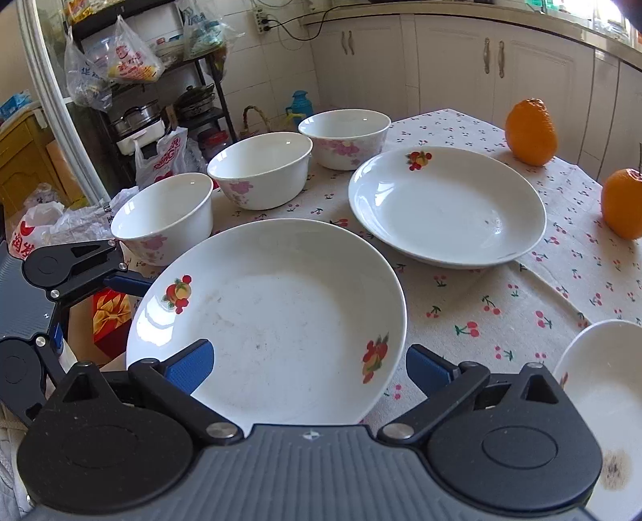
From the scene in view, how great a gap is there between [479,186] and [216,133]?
151.6cm

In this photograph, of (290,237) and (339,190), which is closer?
(290,237)

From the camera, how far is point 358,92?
1.433 meters

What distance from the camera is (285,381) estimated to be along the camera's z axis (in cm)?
17.5

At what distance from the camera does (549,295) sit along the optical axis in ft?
0.600

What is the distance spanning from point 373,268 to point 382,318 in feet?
0.116

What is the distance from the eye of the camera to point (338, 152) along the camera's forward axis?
30.4 centimetres

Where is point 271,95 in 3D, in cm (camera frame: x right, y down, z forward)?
(-24.5, -111.5, 160.0)

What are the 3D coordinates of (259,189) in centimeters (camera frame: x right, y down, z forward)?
(-4.9, -8.1, 27.0)

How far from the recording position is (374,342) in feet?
0.555

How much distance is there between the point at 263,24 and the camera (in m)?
1.228

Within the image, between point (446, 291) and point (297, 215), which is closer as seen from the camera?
point (446, 291)

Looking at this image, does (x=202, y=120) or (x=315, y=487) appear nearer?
(x=315, y=487)

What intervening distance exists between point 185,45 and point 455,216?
4.415ft

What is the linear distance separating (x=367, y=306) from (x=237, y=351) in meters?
0.091

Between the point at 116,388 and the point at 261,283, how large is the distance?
0.160 metres

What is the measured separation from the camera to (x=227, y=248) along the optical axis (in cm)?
23.9

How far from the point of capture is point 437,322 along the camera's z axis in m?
0.190

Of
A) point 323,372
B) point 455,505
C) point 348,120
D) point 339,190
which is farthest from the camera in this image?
point 348,120

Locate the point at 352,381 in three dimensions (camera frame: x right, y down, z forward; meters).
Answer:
(0.023, 0.060, 0.161)

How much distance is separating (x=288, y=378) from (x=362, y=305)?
66mm

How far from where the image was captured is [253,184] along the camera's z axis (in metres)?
0.264

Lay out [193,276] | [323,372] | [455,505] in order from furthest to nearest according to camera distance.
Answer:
[193,276] > [323,372] > [455,505]
